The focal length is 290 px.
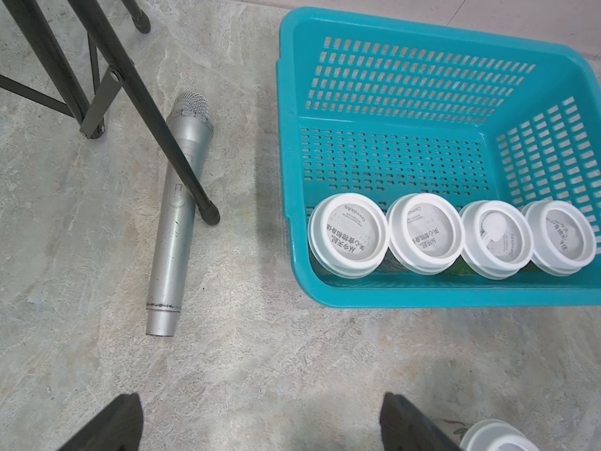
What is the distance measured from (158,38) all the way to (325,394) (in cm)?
43.0

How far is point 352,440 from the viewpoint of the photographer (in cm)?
27.9

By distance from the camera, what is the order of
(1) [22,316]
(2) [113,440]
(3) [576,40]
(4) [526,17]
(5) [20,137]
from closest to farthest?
(2) [113,440], (1) [22,316], (5) [20,137], (4) [526,17], (3) [576,40]

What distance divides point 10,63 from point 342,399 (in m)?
0.491

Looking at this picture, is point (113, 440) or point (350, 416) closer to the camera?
point (113, 440)

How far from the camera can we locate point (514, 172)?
406 millimetres

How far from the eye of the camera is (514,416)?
1.091 ft

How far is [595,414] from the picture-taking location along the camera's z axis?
36.1 centimetres

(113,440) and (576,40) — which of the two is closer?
(113,440)

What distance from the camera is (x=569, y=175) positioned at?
363 millimetres

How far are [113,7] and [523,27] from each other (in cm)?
60.9

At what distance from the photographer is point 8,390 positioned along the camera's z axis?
0.212 metres

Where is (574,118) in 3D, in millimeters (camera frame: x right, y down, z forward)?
(294, -109, 367)

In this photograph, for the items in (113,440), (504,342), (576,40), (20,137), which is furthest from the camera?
(576,40)

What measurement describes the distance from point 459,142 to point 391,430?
419 millimetres

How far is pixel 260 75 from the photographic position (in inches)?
14.93

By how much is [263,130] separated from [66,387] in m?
0.312

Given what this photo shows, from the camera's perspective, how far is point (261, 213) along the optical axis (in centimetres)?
32.3

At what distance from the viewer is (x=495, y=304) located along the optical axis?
0.246 metres

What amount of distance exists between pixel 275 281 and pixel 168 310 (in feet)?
0.353

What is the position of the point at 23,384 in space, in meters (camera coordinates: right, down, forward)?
(-0.235, 0.126, 0.217)

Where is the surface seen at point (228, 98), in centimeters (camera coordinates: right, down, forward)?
(-9.1, -14.5, 35.7)
